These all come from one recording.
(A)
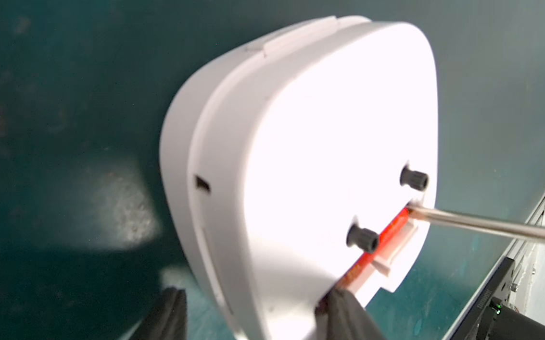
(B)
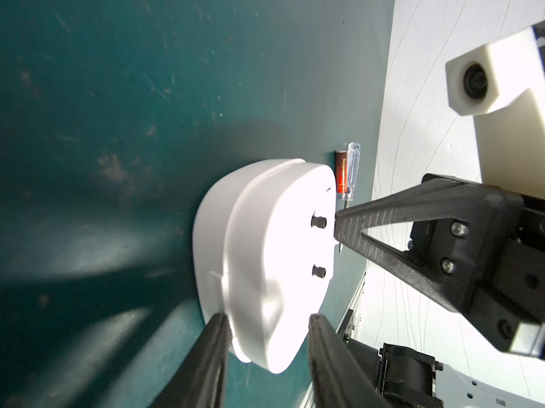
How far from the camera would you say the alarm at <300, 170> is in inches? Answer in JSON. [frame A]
{"answer_in": 2.9}

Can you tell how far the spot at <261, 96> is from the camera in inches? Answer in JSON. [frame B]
{"answer_in": 5.0}

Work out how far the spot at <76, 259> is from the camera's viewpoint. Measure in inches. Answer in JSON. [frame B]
{"answer_in": 2.5}

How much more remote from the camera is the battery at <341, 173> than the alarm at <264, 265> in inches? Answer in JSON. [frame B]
{"answer_in": 7.4}

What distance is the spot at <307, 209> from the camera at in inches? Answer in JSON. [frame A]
{"answer_in": 3.1}

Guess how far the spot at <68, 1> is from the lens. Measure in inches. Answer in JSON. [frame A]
{"answer_in": 2.5}

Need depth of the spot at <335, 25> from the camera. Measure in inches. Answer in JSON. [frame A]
{"answer_in": 3.5}

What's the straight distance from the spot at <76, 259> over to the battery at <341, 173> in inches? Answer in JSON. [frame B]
{"answer_in": 9.9}

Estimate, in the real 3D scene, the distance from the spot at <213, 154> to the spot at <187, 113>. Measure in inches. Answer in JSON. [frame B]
{"answer_in": 0.8}

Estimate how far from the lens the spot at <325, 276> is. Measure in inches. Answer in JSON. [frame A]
{"answer_in": 3.5}

